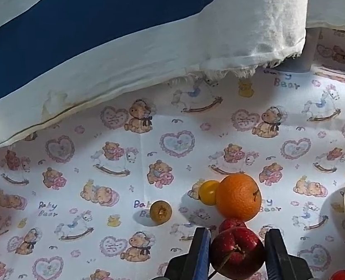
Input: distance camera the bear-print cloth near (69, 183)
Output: 29.2 centimeters
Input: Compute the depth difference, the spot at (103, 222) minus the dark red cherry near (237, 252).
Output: 16.0 centimeters
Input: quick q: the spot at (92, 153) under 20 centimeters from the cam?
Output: no
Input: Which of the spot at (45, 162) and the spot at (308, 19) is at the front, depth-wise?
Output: the spot at (308, 19)
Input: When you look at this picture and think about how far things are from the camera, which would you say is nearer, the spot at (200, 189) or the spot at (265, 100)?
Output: the spot at (265, 100)
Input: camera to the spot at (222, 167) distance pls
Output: 28.2 centimeters
